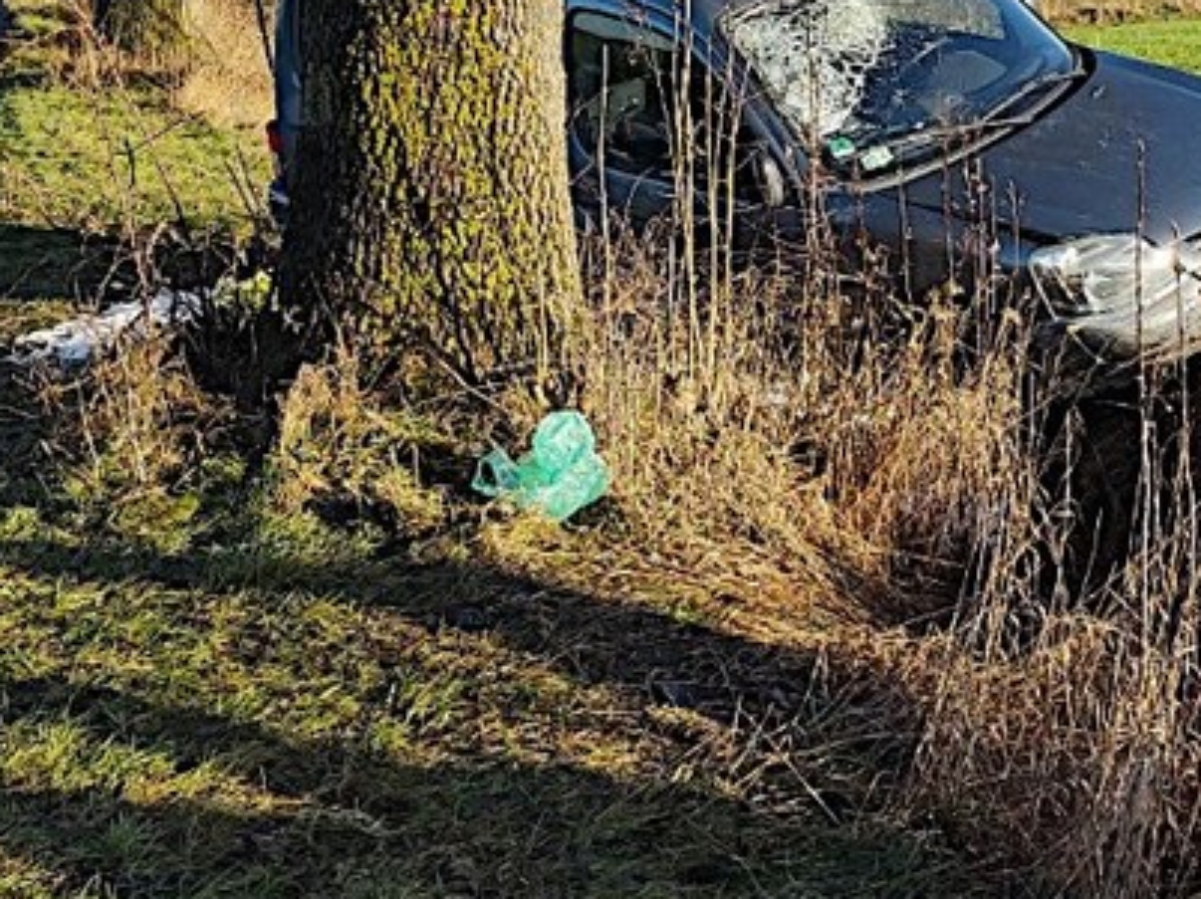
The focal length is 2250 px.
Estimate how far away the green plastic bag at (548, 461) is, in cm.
531.6
